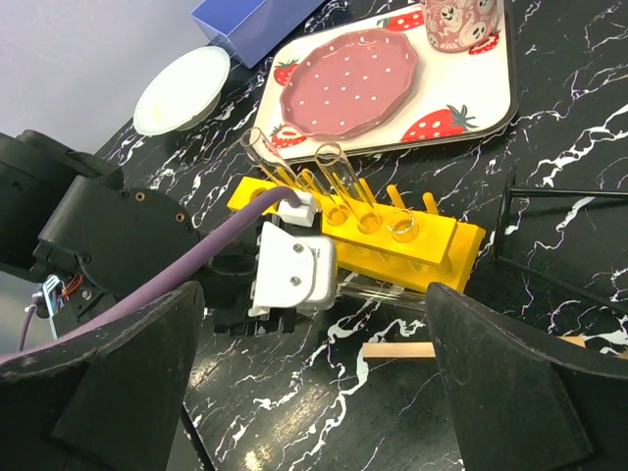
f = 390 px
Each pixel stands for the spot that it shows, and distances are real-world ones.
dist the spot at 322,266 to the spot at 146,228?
98 millimetres
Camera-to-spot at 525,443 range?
Depth: 78 millimetres.
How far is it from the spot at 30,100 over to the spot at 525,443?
They're about 906 millimetres apart.
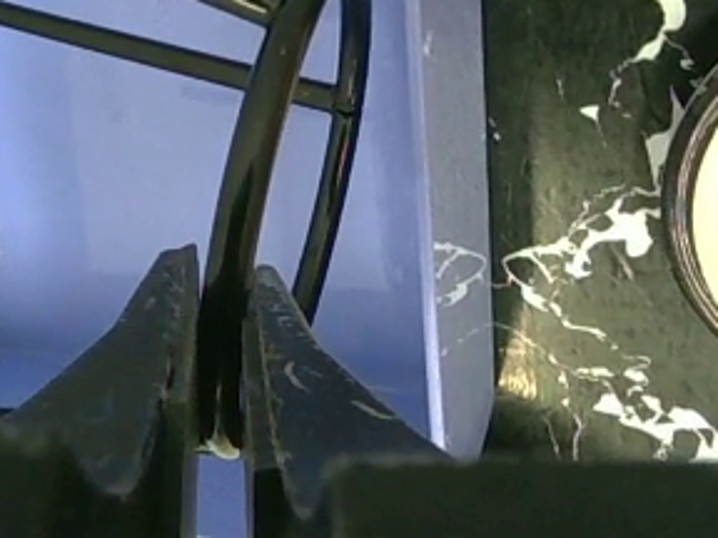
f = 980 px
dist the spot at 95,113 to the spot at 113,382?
183 millimetres
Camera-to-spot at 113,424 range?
Depth: 81 millimetres.
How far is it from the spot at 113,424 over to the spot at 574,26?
They're about 173 millimetres apart.
